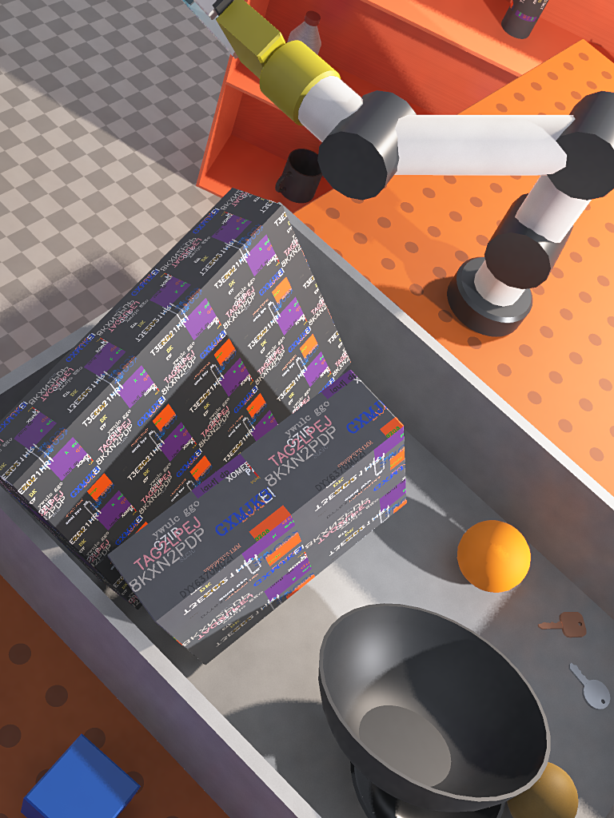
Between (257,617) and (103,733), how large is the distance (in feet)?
0.48

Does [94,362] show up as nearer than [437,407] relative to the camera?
Yes

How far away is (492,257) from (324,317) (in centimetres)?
27.3

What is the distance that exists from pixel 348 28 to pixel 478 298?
4.044ft

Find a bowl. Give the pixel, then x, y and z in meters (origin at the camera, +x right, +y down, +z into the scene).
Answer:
(430,708), at (0.101, 0.246, 0.792)

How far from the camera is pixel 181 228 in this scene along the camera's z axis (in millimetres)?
2201

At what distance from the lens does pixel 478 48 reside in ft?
5.92

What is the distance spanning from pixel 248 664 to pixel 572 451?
43.3 cm

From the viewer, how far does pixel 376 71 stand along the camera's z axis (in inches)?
83.87

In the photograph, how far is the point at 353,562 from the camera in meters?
0.88

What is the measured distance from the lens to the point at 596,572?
90.8 cm

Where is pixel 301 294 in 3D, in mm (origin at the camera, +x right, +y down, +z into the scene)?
(-4, -92, 778)

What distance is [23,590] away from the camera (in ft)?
2.53

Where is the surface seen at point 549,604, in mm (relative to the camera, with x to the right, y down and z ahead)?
(230, 186, 918)

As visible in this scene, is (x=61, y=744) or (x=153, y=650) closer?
(x=153, y=650)

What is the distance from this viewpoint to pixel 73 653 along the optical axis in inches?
30.45

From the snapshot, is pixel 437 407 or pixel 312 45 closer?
pixel 437 407

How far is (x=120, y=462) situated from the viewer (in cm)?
69.9
